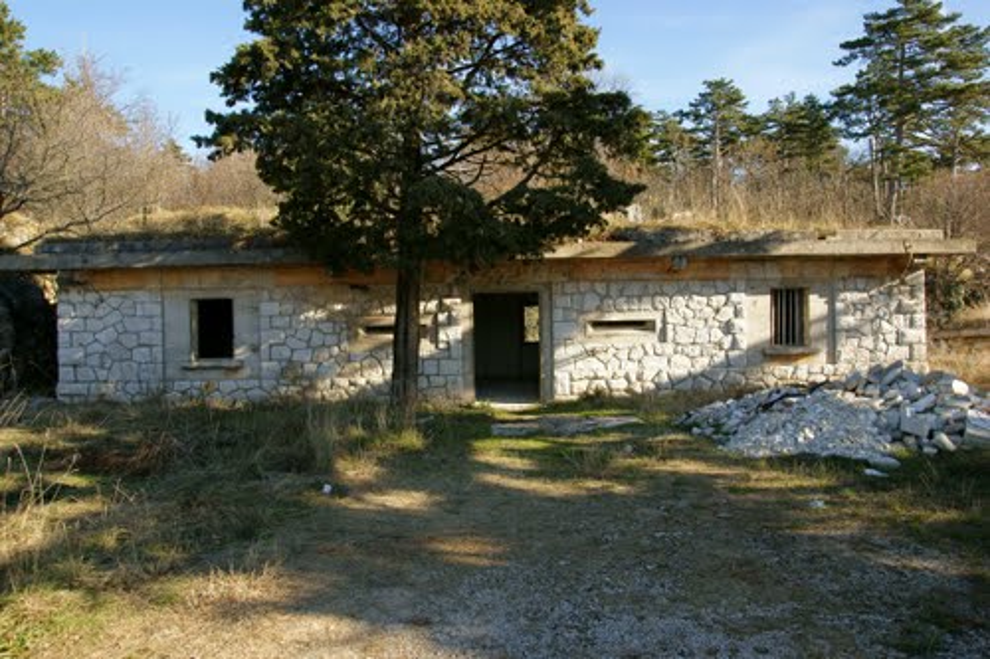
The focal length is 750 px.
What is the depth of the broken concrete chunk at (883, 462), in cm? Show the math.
Edge pixels: (867, 460), (899, 461)
Real span ≈ 30.1 cm
Span in the image = sqrt((899 - 867)^2 + (461 - 460)^2) = 32 px
Depth = focal length * real span / span in the image = 750 * 30.1 / 32 = 705.5 cm
